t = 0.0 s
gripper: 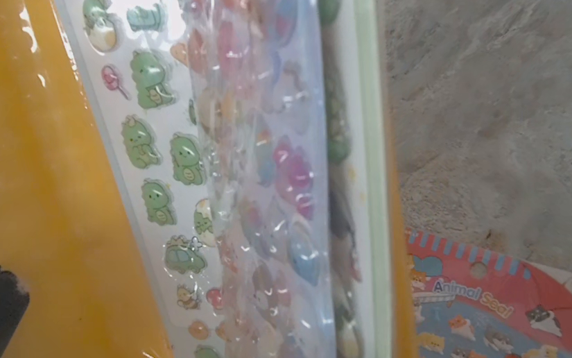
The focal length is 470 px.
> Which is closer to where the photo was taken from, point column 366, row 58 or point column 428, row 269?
point column 366, row 58
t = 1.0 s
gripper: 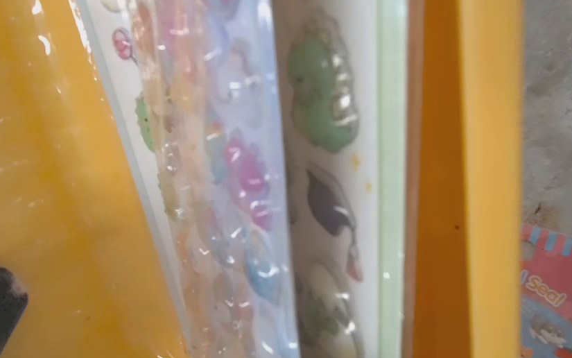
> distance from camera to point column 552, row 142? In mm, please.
about 206 mm
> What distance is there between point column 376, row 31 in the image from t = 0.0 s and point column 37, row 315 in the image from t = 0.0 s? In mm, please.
about 199 mm
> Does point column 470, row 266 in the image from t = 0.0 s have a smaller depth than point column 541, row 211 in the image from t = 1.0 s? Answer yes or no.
no
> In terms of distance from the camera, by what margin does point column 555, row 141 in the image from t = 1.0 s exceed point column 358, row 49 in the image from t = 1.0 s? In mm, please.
about 138 mm
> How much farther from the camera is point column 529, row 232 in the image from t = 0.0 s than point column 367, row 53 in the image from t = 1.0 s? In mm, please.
158 mm
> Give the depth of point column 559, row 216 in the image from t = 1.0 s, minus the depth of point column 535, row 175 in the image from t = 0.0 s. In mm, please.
-36 mm
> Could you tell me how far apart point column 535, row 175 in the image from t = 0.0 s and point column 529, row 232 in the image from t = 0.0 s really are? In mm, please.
about 27 mm
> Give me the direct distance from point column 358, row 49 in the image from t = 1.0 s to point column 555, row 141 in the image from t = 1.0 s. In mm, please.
about 175 mm
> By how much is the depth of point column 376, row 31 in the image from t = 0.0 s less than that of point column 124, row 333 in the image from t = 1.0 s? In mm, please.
132 mm
